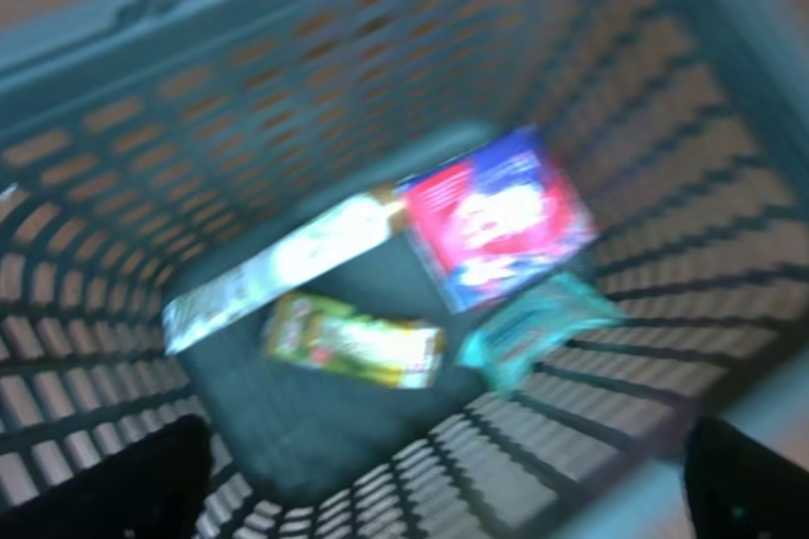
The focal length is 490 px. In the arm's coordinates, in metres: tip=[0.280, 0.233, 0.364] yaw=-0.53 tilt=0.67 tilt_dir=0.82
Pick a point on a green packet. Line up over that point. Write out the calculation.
Green packet: at (562, 307)
Spot straight below the gripper: (370, 384)
Error right in the image ≈ 0.158 m
Error up in the image ≈ 0.066 m
Image right, in the arm's axes = (cos(yaw), sin(yaw)) = (cos(-0.53), sin(-0.53)) = (0.863, -0.506)
Image up, in the arm's axes = (-sin(yaw), cos(yaw)) = (0.506, 0.863)
Move = error right · image right + error up · image up = 0.158 · (0.863, -0.506) + 0.066 · (0.506, 0.863) = (0.170, -0.023) m
Target = tip + move = (0.280, 0.233) + (0.170, -0.023) = (0.450, 0.210) m
Distance to move = √(0.170² + (-0.023)²) = 0.172 m
Lined up already (within 0.02 m)? 0.172 ≥ 0.02, so no
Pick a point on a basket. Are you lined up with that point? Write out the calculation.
Basket: at (162, 139)
Spot straight below the gripper: (370, 384)
Error right in the image ≈ -0.123 m
Error up in the image ≈ 0.135 m
Image right, in the arm's axes = (cos(yaw), sin(yaw)) = (cos(-0.53), sin(-0.53)) = (0.863, -0.506)
Image up, in the arm's axes = (-sin(yaw), cos(yaw)) = (0.506, 0.863)
Move = error right · image right + error up · image up = -0.123 · (0.863, -0.506) + 0.135 · (0.506, 0.863) = (-0.038, 0.179) m
Target = tip + move = (0.280, 0.233) + (-0.038, 0.179) = (0.242, 0.412) m
Distance to move = √((-0.038)² + 0.179²) = 0.183 m
Lined up (within 0.02 m)? 0.183 ≥ 0.02, so no
